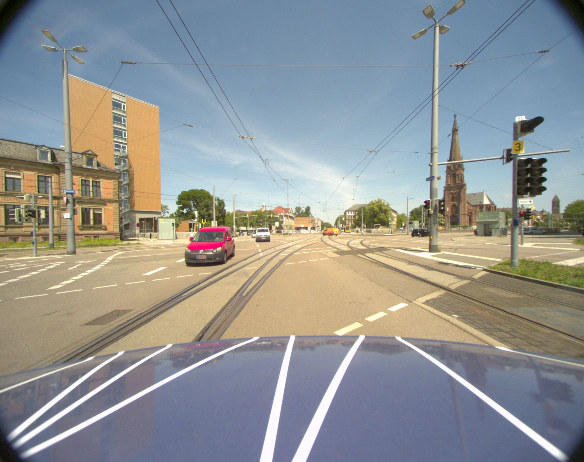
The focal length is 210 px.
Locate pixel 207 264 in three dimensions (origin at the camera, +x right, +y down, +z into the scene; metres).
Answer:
(-3.76, 1.35, 9.04)

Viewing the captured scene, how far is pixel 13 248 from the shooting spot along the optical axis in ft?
72.8

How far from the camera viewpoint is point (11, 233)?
84.5 feet

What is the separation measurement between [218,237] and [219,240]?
7.7 inches

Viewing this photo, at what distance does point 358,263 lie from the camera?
960 centimetres

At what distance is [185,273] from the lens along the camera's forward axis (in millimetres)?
8211

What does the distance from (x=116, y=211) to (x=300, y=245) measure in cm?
3068

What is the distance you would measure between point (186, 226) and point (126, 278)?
6927 cm

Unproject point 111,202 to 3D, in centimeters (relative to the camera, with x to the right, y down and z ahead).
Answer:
(-2812, -484, 3180)

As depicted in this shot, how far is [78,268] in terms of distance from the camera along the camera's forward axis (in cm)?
994

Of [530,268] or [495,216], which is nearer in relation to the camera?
[530,268]

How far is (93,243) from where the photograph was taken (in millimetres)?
27318

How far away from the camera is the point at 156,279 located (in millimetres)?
7504

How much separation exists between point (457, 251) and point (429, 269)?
7946 millimetres

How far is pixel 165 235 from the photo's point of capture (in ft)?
129

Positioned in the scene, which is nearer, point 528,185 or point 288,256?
point 528,185

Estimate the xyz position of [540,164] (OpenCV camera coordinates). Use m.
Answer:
(7.10, -1.98, 5.88)

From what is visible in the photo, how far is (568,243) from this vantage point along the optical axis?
19.2 meters

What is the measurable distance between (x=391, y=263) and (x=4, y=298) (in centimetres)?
1320

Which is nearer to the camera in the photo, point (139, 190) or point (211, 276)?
point (211, 276)

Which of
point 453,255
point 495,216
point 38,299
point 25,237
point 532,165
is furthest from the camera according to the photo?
point 495,216

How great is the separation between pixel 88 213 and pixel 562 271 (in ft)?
150

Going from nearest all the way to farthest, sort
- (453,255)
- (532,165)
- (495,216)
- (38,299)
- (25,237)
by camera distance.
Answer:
(38,299) → (532,165) → (453,255) → (25,237) → (495,216)
